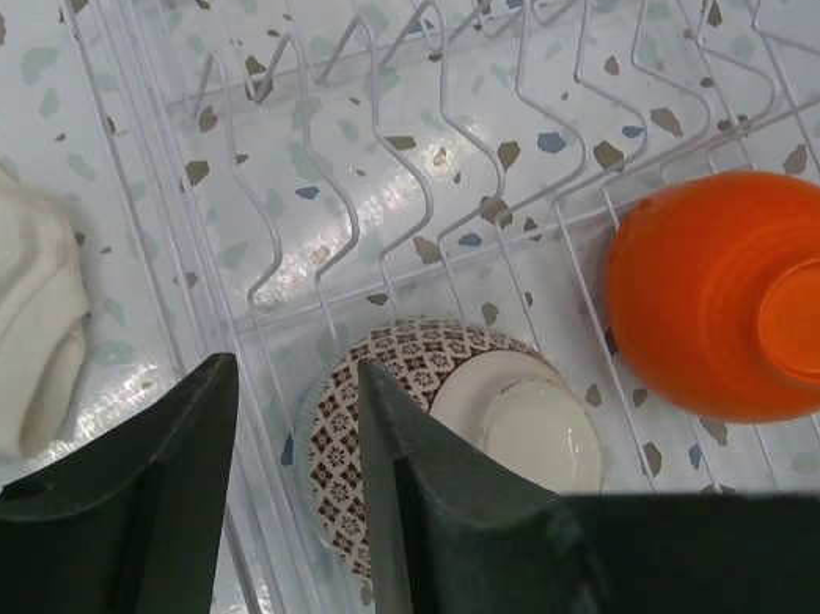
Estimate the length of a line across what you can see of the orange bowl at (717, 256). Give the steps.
True size ~ 10.2 cm
Edge pixels: (713, 176), (713, 416)
Size in pixels = 416 - 176 = 240 px
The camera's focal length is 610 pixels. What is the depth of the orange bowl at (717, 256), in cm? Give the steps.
Distance = focal length * true size / size in pixels = 610 * 10.2 / 240 = 25.9 cm
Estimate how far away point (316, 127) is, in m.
0.311
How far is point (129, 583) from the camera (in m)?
0.064
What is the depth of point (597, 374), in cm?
30.6
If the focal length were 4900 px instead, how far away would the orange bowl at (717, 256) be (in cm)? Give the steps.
Distance = focal length * true size / size in pixels = 4900 * 10.2 / 240 = 208.2 cm
